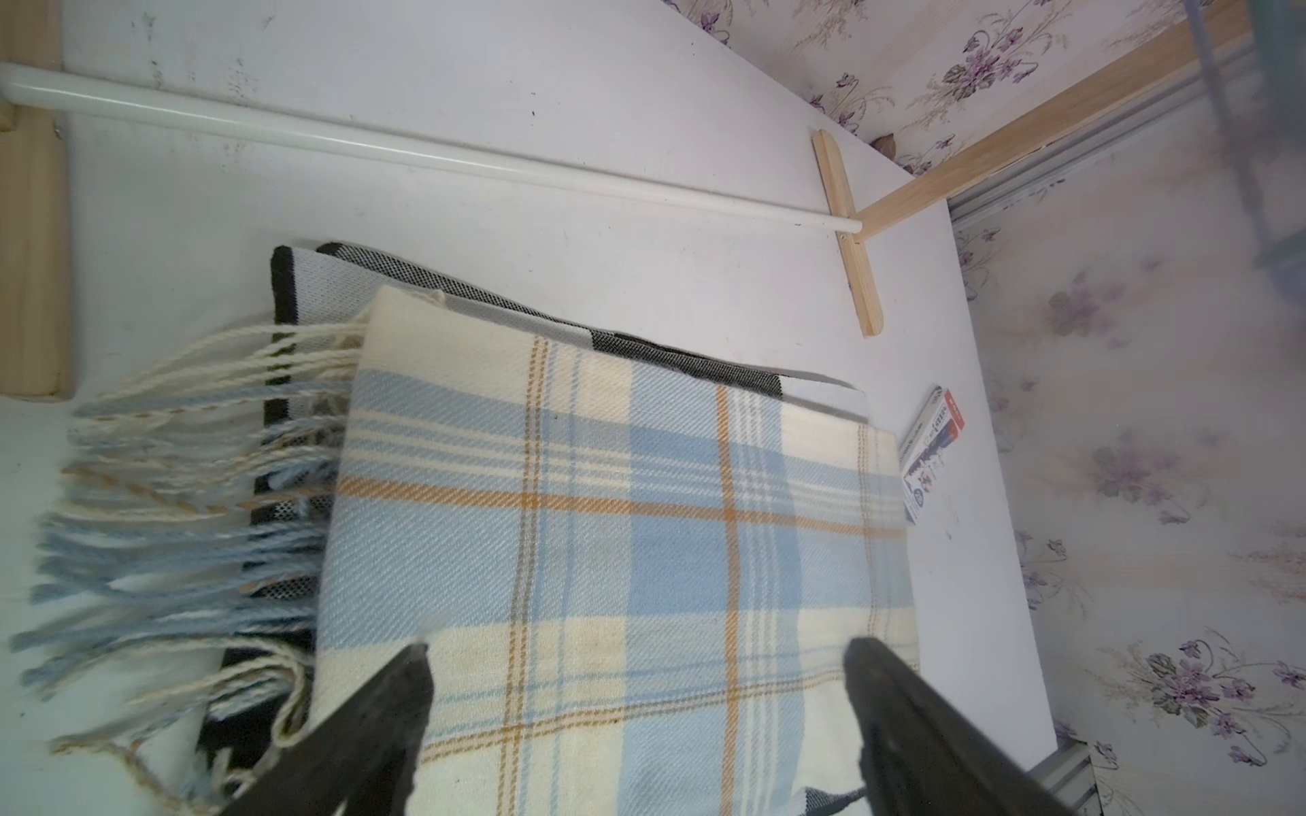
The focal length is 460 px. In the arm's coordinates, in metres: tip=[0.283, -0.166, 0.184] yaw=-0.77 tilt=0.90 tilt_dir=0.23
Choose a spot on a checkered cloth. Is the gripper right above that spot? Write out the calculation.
Checkered cloth: pixel (632, 531)
Where the gripper would land: (469, 589)
Offset right in the picture ≈ 0.087 m
Offset up in the picture ≈ 0.023 m
Picture right, in the arm's axes = (cos(yaw), sin(yaw)) = (cos(-0.77), sin(-0.77)) = (0.718, -0.696)
Picture up, in the arm's axes = (-sin(yaw), cos(yaw)) = (0.696, 0.718)
Move = offset right × picture right + offset up × picture up = 0.087 × (0.718, -0.696) + 0.023 × (0.696, 0.718) = (0.078, -0.044) m
Goal = tip + move = (0.283, -0.166) + (0.078, -0.044) = (0.361, -0.210) m
Length of the move = √(0.078² + (-0.044)²) = 0.090 m
Lined up (within 0.02 m)? 0.090 ≥ 0.02, so no
